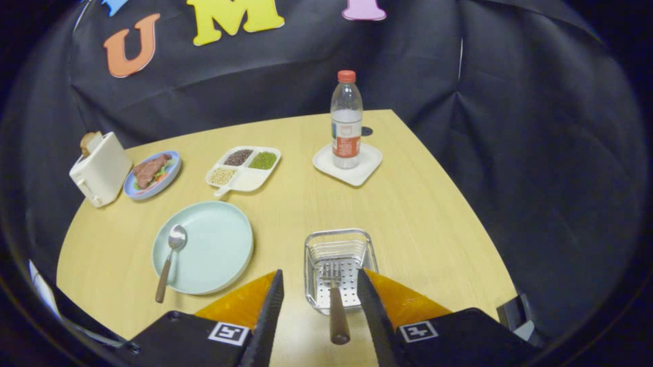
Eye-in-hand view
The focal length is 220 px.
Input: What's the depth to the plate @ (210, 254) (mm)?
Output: 313 mm
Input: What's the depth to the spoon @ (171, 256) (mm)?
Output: 300 mm
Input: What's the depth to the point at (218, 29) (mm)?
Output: 537 mm
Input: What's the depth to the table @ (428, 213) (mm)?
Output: 367 mm
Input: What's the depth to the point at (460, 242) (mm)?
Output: 308 mm
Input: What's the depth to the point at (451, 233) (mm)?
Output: 324 mm
